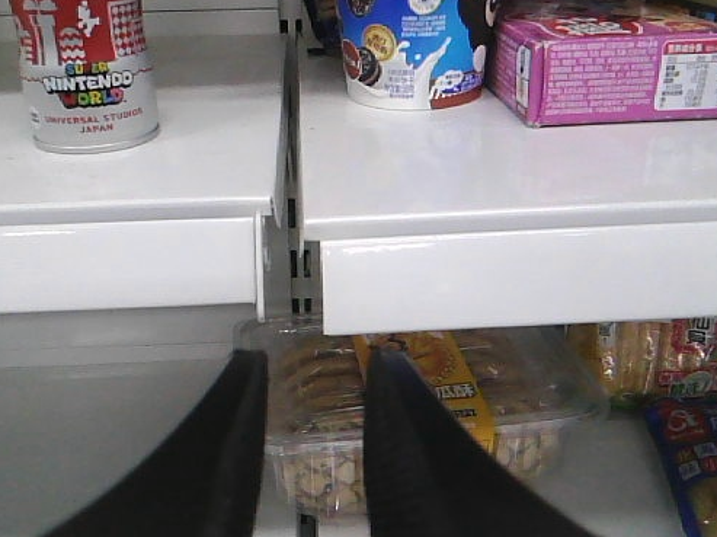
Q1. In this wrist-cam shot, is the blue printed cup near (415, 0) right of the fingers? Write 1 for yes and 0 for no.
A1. 1

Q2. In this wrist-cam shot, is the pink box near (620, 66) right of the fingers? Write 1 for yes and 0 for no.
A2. 1

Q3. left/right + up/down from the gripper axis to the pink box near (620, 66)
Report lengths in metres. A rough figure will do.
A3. In gripper coordinates, pointing the fingers straight at the pink box near (620, 66) calls for a shift of 0.12 m to the right and 0.03 m up.

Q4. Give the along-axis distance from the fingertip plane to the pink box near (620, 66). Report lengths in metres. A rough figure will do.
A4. Ignoring sideways offset, the pink box near (620, 66) is ahead of the fingertips along the gripper's axis by 0.19 m.

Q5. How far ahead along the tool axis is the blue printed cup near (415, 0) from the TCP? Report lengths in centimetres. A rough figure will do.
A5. Ignoring sideways offset, the blue printed cup near (415, 0) is ahead of the fingertips along the gripper's axis by 22 cm.

